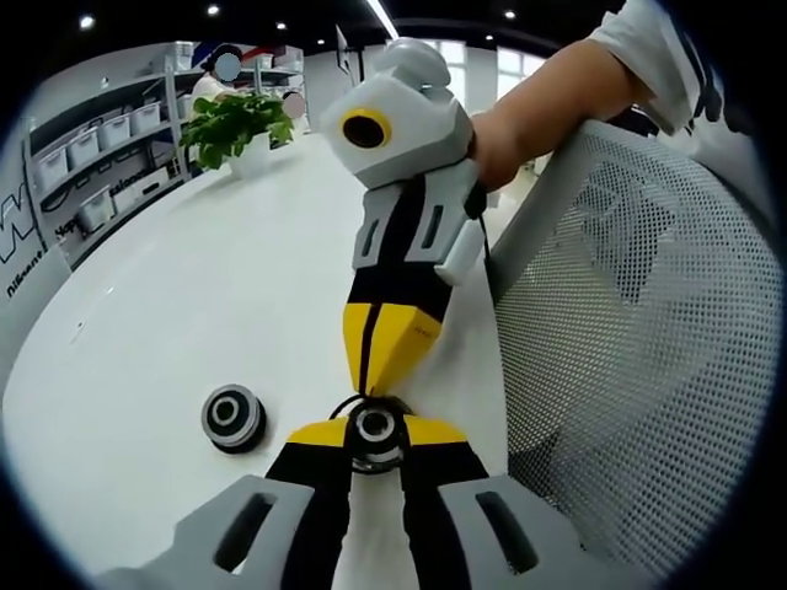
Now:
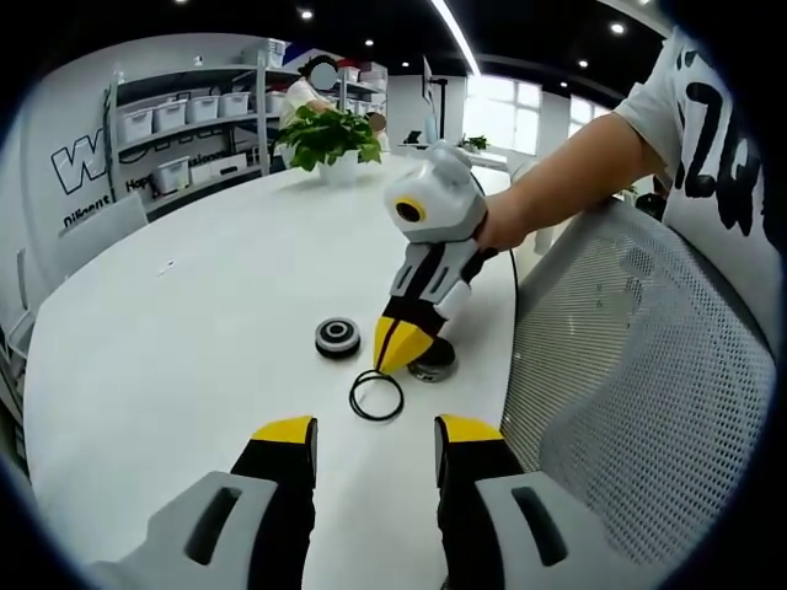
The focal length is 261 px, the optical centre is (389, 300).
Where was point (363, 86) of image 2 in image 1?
[278, 71]
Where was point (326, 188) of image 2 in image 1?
[241, 182]
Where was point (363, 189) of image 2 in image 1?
[280, 175]
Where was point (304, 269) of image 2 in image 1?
[197, 301]
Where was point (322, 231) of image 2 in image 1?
[224, 238]
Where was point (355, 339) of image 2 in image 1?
[256, 421]
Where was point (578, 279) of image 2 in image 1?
[578, 244]
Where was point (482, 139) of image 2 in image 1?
hidden
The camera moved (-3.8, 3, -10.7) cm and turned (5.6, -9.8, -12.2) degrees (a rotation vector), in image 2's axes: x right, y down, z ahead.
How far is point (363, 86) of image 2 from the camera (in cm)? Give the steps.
Same point in image 1: (278, 71)
Lens distortion: too large to triangulate
Depth ≈ 284.0 cm
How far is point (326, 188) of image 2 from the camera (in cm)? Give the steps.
Same point in image 1: (241, 182)
Lens distortion: too large to triangulate
Depth ≈ 79.6 cm
